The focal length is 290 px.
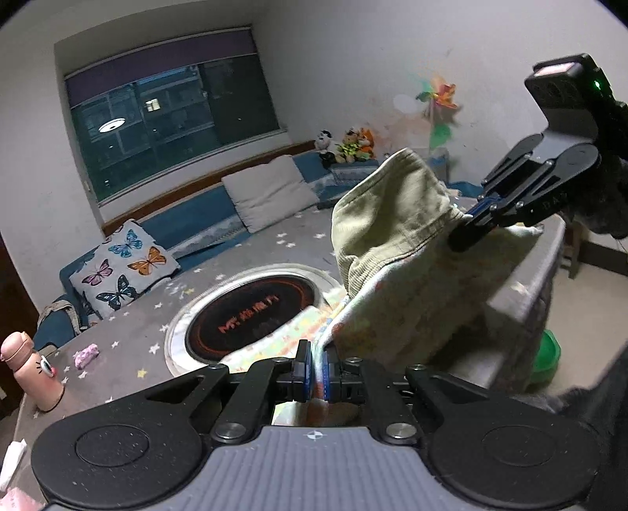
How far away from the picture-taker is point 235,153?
2573 millimetres

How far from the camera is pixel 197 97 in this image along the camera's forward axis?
7.634ft

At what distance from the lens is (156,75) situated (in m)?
1.991

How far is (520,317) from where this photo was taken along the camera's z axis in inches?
10.88

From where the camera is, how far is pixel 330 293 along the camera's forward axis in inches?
17.30

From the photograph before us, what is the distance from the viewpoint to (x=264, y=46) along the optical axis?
7.709 ft

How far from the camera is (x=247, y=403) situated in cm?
7.0

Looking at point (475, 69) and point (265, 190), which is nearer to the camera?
point (475, 69)

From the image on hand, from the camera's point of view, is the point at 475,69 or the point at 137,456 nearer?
the point at 137,456

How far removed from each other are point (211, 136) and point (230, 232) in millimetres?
1274

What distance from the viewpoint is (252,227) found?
1969mm

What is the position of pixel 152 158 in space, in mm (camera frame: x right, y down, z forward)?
(-1532, -1086, 2256)

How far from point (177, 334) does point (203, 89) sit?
2.866 meters

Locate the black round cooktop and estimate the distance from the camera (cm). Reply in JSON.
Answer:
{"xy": [251, 311], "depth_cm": 45.7}

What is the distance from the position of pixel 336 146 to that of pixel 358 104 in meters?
0.443

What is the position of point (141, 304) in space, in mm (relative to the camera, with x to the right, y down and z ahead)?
(-407, 68, 587)

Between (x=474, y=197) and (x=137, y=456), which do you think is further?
(x=474, y=197)

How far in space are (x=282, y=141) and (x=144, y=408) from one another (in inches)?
124.16
